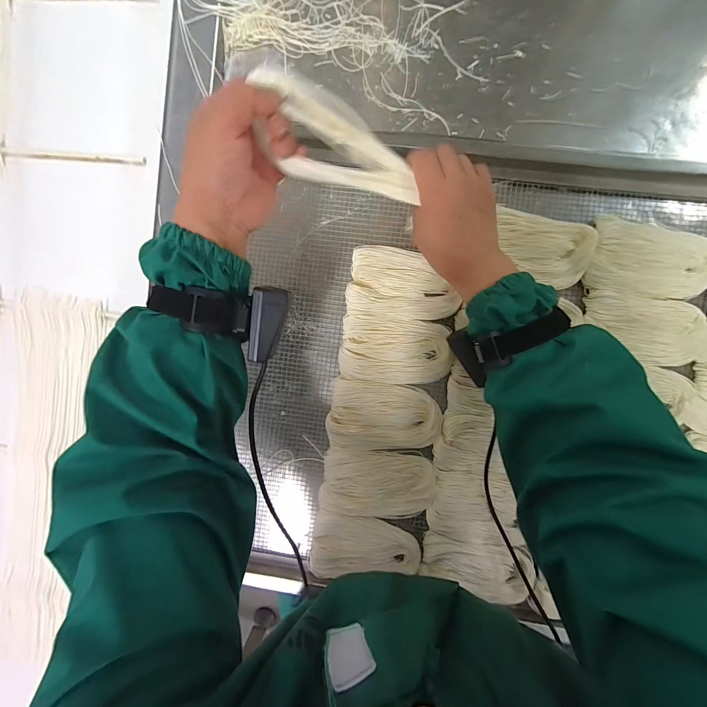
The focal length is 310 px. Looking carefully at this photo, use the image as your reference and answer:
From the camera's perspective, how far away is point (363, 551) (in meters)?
0.41

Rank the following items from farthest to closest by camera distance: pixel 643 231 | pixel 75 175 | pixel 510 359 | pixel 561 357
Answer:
1. pixel 75 175
2. pixel 643 231
3. pixel 510 359
4. pixel 561 357

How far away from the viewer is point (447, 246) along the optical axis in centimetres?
30.9

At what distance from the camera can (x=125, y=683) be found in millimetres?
152

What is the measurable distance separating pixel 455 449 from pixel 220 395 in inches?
11.41

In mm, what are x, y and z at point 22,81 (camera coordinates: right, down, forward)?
(-442, -364, 415)

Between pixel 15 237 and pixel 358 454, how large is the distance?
1.755 ft

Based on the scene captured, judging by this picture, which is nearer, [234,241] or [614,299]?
[234,241]

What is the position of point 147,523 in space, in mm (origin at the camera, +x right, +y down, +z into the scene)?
(-139, 115, 210)

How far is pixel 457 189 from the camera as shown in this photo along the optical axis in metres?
0.29

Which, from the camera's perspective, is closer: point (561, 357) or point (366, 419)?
point (561, 357)

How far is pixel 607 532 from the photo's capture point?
20.9cm

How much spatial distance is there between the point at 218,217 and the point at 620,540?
0.36 metres

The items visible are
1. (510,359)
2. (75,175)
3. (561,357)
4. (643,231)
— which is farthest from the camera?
(75,175)

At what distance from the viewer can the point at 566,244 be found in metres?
0.38

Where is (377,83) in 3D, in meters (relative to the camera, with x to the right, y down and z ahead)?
(0.030, -0.346, 0.397)

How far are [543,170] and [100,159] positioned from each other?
566mm

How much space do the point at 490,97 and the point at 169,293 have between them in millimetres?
441

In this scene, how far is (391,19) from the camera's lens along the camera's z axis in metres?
0.39

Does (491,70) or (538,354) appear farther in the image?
(491,70)

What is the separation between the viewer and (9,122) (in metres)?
0.42

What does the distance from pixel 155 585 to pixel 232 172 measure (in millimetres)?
287

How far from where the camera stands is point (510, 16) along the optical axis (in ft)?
1.25
